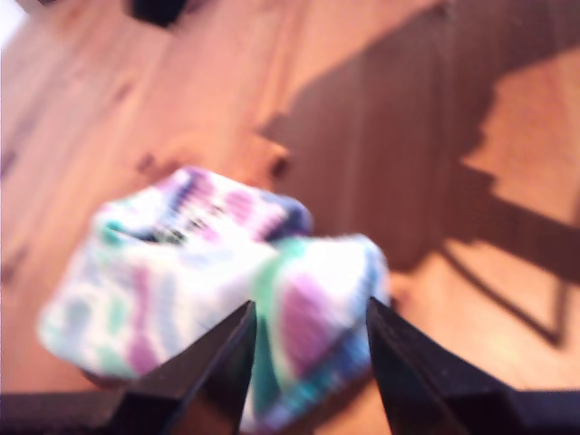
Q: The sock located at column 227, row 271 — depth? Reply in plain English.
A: The image puts the sock located at column 227, row 271 at a depth of 14.3 cm.
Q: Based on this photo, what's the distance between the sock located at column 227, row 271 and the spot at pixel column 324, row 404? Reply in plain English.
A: Measured in 3D, the distance from the sock located at column 227, row 271 to the spot at pixel column 324, row 404 is 6.1 cm.
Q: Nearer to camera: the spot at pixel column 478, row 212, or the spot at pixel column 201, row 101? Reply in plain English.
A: Between the spot at pixel column 478, row 212 and the spot at pixel column 201, row 101, the one that comes first in depth is the spot at pixel column 478, row 212.
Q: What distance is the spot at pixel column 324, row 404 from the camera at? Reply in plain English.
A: The spot at pixel column 324, row 404 has a depth from the camera of 15.2 cm.
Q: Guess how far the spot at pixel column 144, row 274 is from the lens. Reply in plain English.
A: The spot at pixel column 144, row 274 has a depth from the camera of 16.9 cm.
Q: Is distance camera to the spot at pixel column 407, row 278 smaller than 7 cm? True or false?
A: False.
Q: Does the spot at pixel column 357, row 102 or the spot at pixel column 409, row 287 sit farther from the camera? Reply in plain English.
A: Of the spot at pixel column 357, row 102 and the spot at pixel column 409, row 287, the camera is farther from the spot at pixel column 357, row 102.
